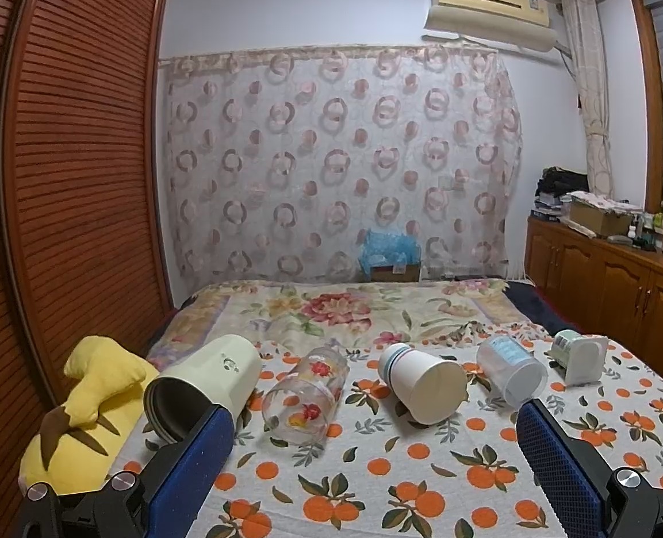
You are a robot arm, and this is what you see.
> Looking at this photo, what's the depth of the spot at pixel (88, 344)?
The camera is 55.2 cm from the spot at pixel (88, 344).
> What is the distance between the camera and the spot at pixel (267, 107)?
The depth is 203.6 cm.
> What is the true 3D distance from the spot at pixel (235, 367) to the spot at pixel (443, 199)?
roughly 206.7 cm
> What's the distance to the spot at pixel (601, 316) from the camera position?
140.0 cm from the camera.
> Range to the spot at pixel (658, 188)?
It's roughly 132.1 cm from the lens.
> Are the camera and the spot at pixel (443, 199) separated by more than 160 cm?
yes
